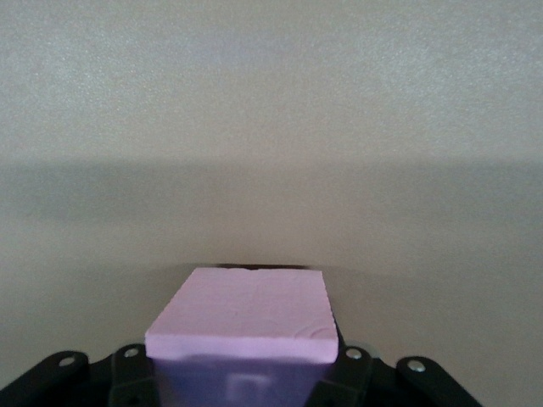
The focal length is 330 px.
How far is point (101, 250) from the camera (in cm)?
17.3
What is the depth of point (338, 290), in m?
0.17
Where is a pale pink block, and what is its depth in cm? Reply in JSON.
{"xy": [229, 313], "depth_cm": 11.7}
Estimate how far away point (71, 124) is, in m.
0.16
